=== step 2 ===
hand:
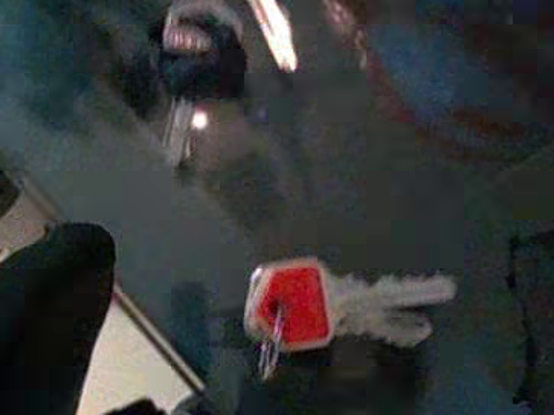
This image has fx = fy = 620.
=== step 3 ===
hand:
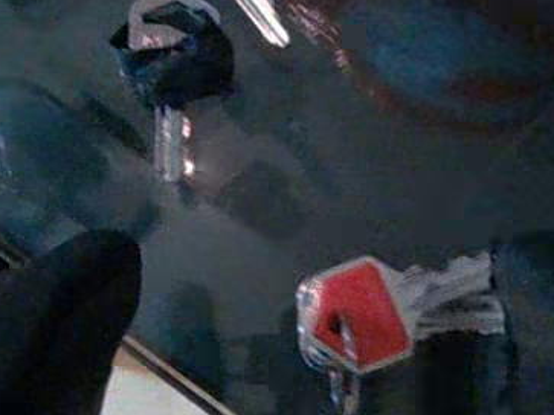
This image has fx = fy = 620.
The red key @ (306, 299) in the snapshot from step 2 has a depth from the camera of 15.7 cm.
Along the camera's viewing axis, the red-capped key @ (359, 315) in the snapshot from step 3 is 12.5 cm out.
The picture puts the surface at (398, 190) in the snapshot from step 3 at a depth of 13.9 cm.
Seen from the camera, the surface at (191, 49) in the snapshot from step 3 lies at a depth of 13.8 cm.
